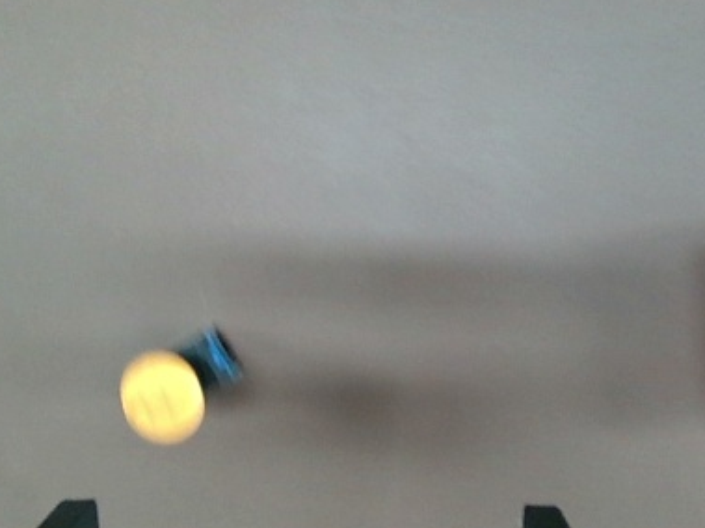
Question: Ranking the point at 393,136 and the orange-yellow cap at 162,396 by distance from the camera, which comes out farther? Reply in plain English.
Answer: The point at 393,136 is farther.

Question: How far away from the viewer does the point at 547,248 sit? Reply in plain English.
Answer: The depth is 39.7 cm.

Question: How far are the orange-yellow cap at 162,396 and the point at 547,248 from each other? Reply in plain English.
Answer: It comes to 21.8 cm.

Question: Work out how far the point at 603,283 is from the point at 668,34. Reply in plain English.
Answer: Somewhere around 13.9 cm.

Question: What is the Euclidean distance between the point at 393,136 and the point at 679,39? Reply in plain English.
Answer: I get 16.2 cm.

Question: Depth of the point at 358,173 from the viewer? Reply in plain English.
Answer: Maybe 40.2 cm.

